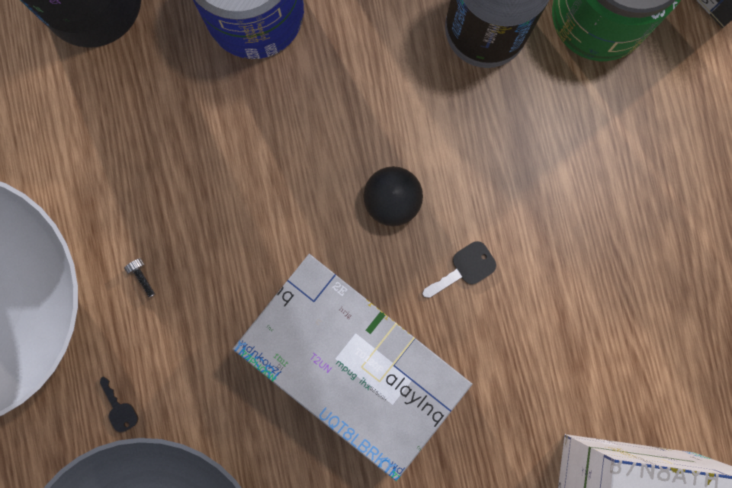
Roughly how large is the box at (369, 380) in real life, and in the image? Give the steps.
True size ~ 13.8 cm
Edge pixels: (271, 302), (434, 432)
Size in pixels = sqrt((434 - 271)**2 + (432 - 302)**2) = 208 px
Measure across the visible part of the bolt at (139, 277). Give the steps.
True size ~ 2.9 cm
Edge pixels: (132, 261), (149, 297)
Size in pixels = sqrt((149 - 132)**2 + (297 - 261)**2) = 40 px
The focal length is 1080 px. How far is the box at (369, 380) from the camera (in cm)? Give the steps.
Distance from the camera = focal length * true size / size in pixels = 1080 * 13.8 / 208 = 71.7 cm
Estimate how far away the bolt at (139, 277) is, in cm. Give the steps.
Distance from the camera = focal length * true size / size in pixels = 1080 * 2.9 / 40 = 78.3 cm
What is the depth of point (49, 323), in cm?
77.2
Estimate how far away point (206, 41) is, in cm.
80.3
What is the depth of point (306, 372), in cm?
71.3
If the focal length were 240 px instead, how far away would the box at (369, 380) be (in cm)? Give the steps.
Distance from the camera = focal length * true size / size in pixels = 240 * 13.8 / 208 = 15.9 cm
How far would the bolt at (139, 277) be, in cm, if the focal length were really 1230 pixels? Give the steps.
Distance from the camera = focal length * true size / size in pixels = 1230 * 2.9 / 40 = 89.2 cm
